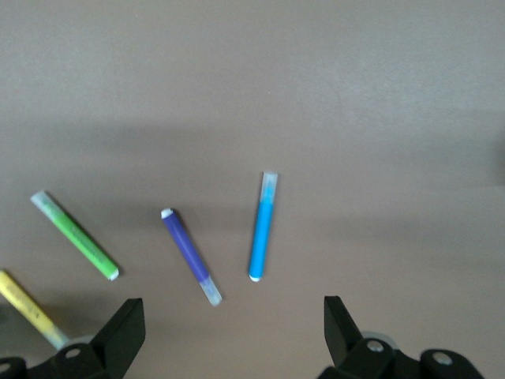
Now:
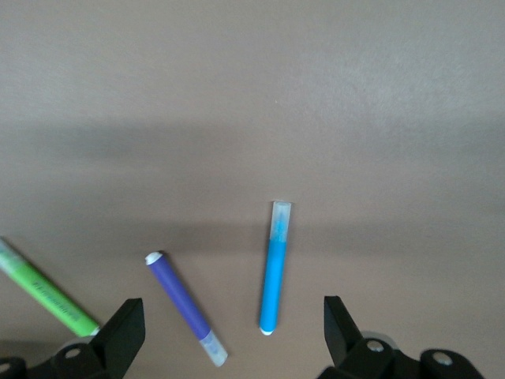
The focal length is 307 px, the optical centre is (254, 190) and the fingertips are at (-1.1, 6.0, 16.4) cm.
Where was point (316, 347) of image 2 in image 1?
[295, 295]
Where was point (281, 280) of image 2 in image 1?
[268, 236]
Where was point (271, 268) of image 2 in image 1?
[259, 226]
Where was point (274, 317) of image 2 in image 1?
[261, 267]
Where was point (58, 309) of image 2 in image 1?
[89, 252]
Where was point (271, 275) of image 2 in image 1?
[260, 231]
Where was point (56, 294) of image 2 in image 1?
[87, 240]
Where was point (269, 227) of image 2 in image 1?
[259, 192]
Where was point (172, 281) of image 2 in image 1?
[180, 232]
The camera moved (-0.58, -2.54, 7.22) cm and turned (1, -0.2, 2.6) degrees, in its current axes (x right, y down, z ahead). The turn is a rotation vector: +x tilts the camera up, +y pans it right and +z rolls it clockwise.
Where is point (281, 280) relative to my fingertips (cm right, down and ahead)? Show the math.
Same point in image 1: (268, 236)
Lens distortion: small
With the camera's turn undone = (268, 236) rotated by (-1, 0.2, -2.6) degrees = (271, 241)
Disparity in y = 241 - 280 = -39 px
Pixels from centre = 241 - 190 = 51 px
Depth = (focal length * move down - pixels from centre * move ahead) / disparity = (307 * (-2.54) - 51 * 7.22) / (-39) = (-779.78 - 368.22) / (-39) = -1148 / (-39) = 29.4 cm
Right of the camera = (x - centre x) * depth / focal length = (281 - 254) * 29.4 / 307 = 2.6 cm
Down from the camera = (y - centre y) * depth / focal length = (280 - 190) * 29.4 / 307 = 8.6 cm
Offset = (right, down, depth) - fingertips = (2.6, 8.6, 29.4) - (-1.1, 6.0, 16.4) = (3.7, 2.6, 13.0) cm
Would closing now pinch that exact spot? no
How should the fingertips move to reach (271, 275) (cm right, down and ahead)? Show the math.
Same point in image 1: (260, 231)
Lens distortion: small
With the camera's turn undone = (260, 231) rotated by (-1, 0.2, -2.6) degrees = (263, 236)
Disparity in y = 236 - 275 = -39 px
Pixels from centre = 236 - 190 = 46 px
Depth = (focal length * move down - pixels from centre * move ahead) / disparity = (307 * (-2.54) - 46 * 7.22) / (-39) = (-779.78 - 332.12) / (-39) = -1111.9 / (-39) = 28.5 cm
Right of the camera = (x - centre x) * depth / focal length = (271 - 254) * 28.5 / 307 = 1.6 cm
Down from the camera = (y - centre y) * depth / focal length = (275 - 190) * 28.5 / 307 = 7.9 cm
Offset = (right, down, depth) - fingertips = (1.6, 7.9, 28.5) - (-1.1, 6.0, 16.4) = (2.7, 1.9, 12.1) cm
Would closing now pinch that exact spot? no
